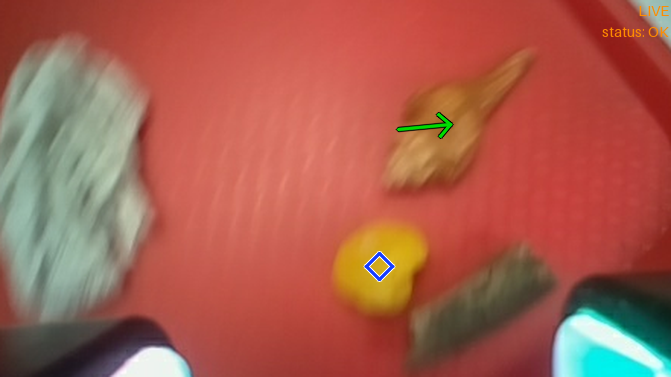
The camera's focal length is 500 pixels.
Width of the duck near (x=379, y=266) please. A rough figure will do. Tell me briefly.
The duck near (x=379, y=266) measures 28 mm across.
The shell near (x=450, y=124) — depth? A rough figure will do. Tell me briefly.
Relative to the camera, the shell near (x=450, y=124) sits at a depth of 180 mm.
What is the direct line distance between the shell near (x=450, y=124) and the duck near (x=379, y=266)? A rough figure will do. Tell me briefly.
The estimated distance from the duck near (x=379, y=266) to the shell near (x=450, y=124) is 56 mm.
